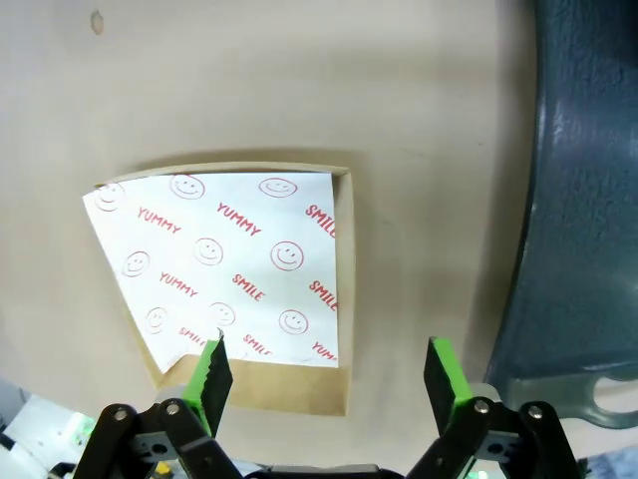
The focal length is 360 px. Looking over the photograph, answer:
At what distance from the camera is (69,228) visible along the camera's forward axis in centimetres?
21.0

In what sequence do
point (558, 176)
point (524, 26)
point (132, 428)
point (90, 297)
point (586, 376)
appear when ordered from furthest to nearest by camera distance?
point (90, 297), point (586, 376), point (558, 176), point (524, 26), point (132, 428)

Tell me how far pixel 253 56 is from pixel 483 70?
4.28 inches

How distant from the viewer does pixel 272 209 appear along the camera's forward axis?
0.591 ft

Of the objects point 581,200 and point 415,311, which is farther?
point 415,311

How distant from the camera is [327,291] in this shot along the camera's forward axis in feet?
0.655

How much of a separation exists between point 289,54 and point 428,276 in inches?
5.23

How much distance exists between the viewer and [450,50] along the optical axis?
141mm

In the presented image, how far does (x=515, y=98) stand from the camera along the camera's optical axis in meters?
0.144

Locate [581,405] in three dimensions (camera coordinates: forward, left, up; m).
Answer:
(0.189, -0.183, -0.111)

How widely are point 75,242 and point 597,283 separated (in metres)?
0.341

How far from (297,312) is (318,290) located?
2.0cm

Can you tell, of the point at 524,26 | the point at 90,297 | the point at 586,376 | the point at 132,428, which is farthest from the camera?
the point at 90,297

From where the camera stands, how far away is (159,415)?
3.36 inches

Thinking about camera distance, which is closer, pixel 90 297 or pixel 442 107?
pixel 442 107

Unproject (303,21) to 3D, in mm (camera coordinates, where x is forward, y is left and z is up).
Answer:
(145, 8, 104)

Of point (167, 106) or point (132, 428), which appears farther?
point (167, 106)

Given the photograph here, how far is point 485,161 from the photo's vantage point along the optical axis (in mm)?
159

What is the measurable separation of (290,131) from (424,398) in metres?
0.189

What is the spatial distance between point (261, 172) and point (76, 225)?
0.151 m

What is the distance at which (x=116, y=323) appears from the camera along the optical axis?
0.781ft

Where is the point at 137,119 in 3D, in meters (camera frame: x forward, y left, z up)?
(0.174, 0.102, 0.071)

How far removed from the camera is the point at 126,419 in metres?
0.080
